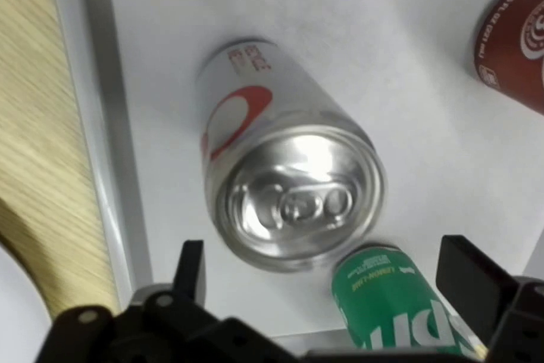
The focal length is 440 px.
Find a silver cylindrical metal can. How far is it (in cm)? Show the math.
Location: (293, 157)
Edges: (212, 221), (334, 102)
Size in the image = √((334 − 212)² + (221 − 102)²) = 170 px
Real size ≈ 5.7 cm
Distance = focal length × real size ÷ size in the image = 440 × 5.7 ÷ 170 = 14.8 cm
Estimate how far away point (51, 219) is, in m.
0.247
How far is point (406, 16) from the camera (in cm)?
21.0
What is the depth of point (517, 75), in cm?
19.3
